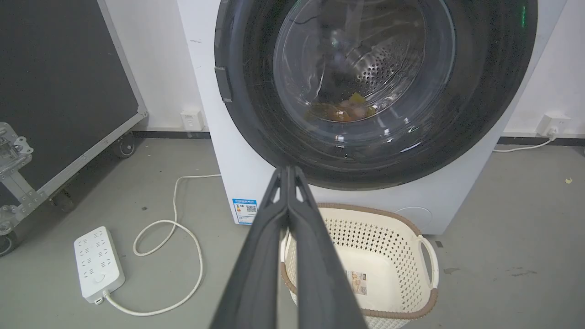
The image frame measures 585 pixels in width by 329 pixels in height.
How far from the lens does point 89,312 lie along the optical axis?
525 mm

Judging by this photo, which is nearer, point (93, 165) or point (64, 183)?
point (64, 183)

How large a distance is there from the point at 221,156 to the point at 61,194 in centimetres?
71.2

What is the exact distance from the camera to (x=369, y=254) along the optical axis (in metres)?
0.61

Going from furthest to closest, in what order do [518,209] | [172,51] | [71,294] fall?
[172,51]
[518,209]
[71,294]

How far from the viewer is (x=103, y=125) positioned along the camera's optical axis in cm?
87.7

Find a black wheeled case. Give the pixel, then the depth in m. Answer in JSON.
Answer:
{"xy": [59, 91], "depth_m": 0.694}

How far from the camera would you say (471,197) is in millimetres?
771

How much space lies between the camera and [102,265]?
1.957 feet

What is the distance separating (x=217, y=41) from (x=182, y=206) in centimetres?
63.5

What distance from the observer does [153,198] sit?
84.1 centimetres

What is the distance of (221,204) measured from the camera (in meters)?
0.80

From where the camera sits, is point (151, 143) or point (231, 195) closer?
point (231, 195)

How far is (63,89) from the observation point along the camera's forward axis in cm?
71.0

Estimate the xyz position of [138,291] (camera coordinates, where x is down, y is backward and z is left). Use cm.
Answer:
(34.6, -56.6, 40.1)

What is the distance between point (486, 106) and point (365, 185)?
0.25m

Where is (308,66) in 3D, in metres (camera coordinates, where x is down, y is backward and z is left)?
(-0.176, -0.423, -0.032)

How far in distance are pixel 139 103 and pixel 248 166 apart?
0.88 m
